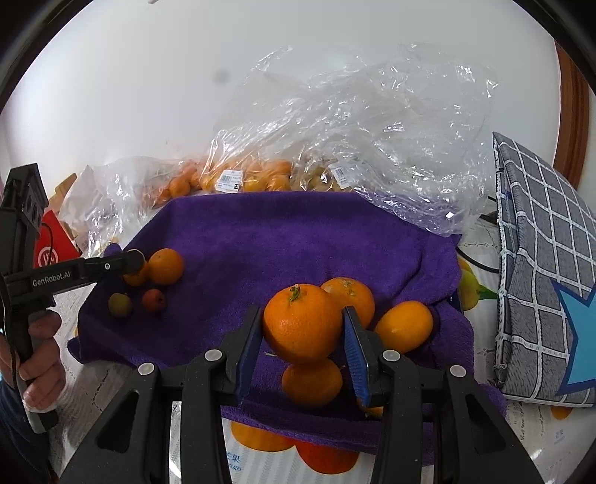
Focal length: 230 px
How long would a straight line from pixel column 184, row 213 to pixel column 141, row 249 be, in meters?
approximately 0.077 meters

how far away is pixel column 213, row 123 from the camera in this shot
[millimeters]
approximately 373 millimeters

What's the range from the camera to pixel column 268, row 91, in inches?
approximately 10.6 inches

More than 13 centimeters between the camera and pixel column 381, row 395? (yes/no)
no

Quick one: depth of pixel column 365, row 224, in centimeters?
approximately 22.0 centimeters

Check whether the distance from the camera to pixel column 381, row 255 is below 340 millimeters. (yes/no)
yes

